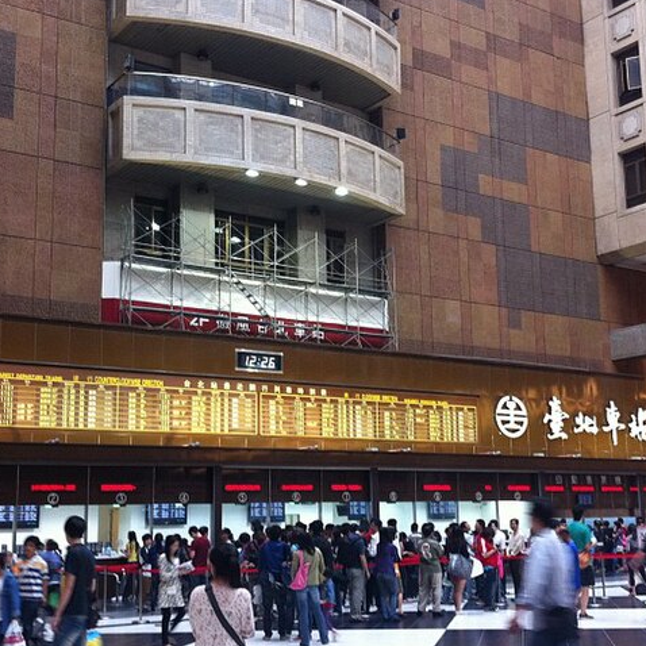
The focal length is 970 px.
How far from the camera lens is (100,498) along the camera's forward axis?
1889 cm

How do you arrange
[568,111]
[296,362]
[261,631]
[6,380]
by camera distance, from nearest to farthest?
[261,631] → [6,380] → [296,362] → [568,111]

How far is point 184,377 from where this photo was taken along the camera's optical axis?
64.3 ft

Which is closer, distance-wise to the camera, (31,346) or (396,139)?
(31,346)

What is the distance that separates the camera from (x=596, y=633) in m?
13.1

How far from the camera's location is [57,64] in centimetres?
2013

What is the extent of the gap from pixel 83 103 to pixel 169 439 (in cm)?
721

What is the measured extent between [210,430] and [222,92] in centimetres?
716

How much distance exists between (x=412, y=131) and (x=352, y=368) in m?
7.03

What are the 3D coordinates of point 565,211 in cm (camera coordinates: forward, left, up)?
(2816, -709, 326)

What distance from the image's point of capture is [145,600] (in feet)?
59.6

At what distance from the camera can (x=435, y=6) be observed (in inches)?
1046

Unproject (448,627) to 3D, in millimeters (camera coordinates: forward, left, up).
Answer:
(14331, -1857, -4527)

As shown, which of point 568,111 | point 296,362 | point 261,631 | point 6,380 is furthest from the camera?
point 568,111

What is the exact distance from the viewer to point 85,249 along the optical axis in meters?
19.7

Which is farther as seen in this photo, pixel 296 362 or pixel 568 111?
pixel 568 111

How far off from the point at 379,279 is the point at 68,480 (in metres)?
9.33

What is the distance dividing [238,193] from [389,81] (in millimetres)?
4718

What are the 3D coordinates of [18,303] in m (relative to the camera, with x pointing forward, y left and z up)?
(18.69, 5.81, 0.37)

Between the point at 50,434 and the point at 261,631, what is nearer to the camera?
the point at 261,631

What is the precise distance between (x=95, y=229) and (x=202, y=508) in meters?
6.13

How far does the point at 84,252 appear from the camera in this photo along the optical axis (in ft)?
64.5

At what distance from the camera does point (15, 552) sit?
1775cm
